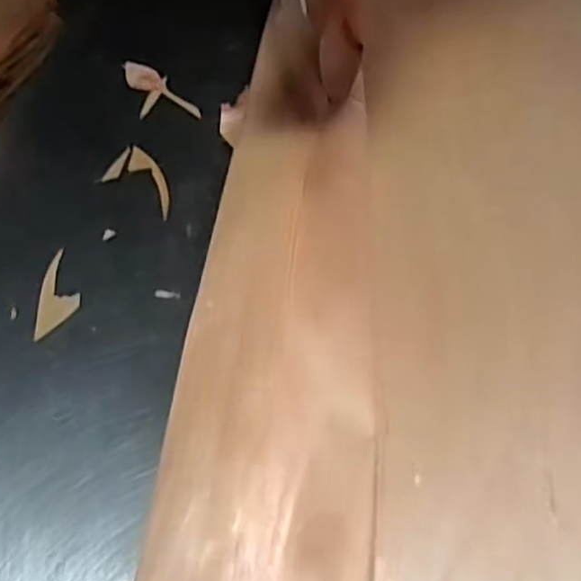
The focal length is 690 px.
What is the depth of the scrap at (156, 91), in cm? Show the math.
Edge pixels: (137, 62), (198, 119)
Actual size: about 16.1 cm
Apparent size = sqrt((198 - 137)^2 + (119 - 62)^2) = 83 px
Depth = focal length * actual size / apparent size = 690 * 16.1 / 83 = 133.8 cm
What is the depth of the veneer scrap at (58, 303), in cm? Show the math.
Edge pixels: (60, 248), (47, 335)
Actual size: about 11.7 cm
Apparent size = sqrt((60 - 47)^2 + (335 - 248)^2) = 88 px
Depth = focal length * actual size / apparent size = 690 * 11.7 / 88 = 91.7 cm
